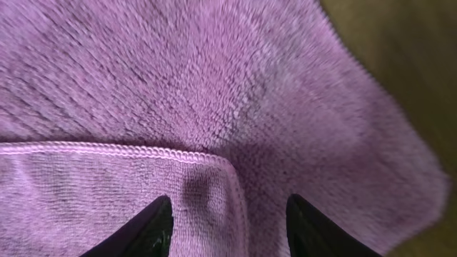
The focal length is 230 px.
How far in the gripper's pointing direction does the purple cloth seen at <227, 78> lie beyond the fingertips?
[1] 0.041 m
[2] 0.089 m
1
what in-plane offset gets the end effector aligned with the purple cloth seen at <227, 78> in the wrist cam view
[1] 0.000 m right, then 0.046 m up
[2] 0.000 m right, then 0.046 m down
1
